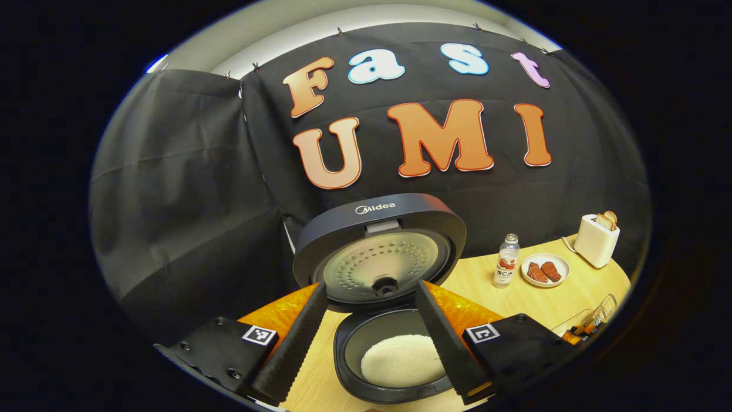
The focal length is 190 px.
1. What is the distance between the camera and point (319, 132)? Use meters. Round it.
roughly 0.77 m
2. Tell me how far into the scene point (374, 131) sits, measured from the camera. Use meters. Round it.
roughly 0.68 m
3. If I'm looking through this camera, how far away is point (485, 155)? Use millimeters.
roughly 572 mm
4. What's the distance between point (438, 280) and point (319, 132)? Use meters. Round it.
roughly 0.78 m
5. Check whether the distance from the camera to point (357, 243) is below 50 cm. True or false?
true
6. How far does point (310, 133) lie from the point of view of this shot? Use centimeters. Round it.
roughly 78 cm
